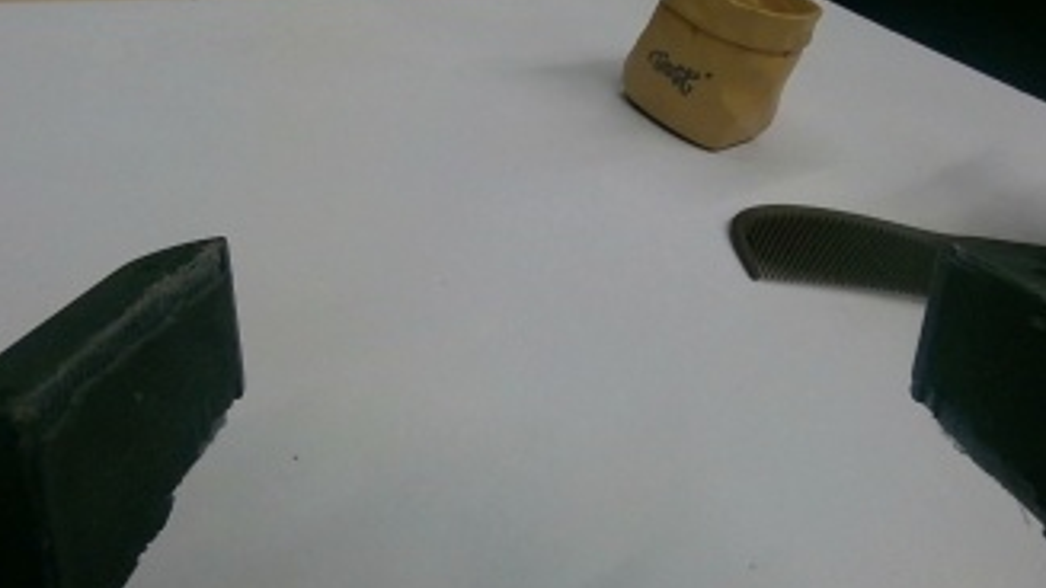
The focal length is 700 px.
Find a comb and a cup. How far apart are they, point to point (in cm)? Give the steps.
Comb: at (830, 247), depth ≈ 31.4 cm
Cup: at (714, 59), depth ≈ 33.9 cm
Difference across the image ≈ 10.2 cm
Depth difference = 33.9 − 31.4 = 2.5 cm
Total distance = √(difference across the image² + depth difference²) = √(10.2² + 2.5²) = 10.5 cm
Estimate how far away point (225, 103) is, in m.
0.303
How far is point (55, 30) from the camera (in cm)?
32.1
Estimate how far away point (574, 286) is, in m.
0.258
